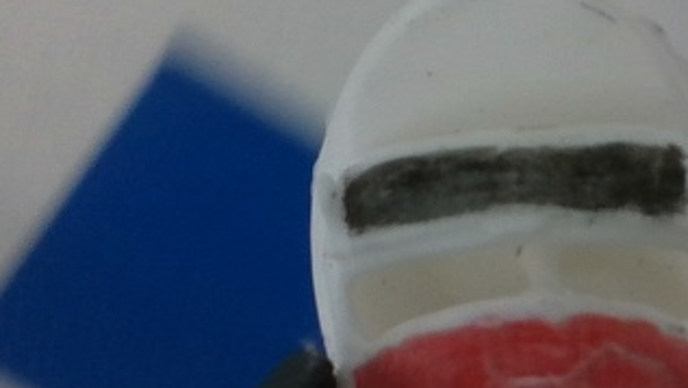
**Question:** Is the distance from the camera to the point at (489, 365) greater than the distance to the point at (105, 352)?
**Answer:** No

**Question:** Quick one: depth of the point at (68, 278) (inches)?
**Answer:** It's 9.7 inches away.

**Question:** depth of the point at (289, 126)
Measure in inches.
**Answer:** The camera is 9.7 inches from the point at (289, 126).

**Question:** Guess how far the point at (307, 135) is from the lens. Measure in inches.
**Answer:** 9.7 inches, roughly.

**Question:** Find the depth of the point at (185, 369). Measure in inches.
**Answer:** 9.7 inches from the camera.

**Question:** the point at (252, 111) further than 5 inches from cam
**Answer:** Yes

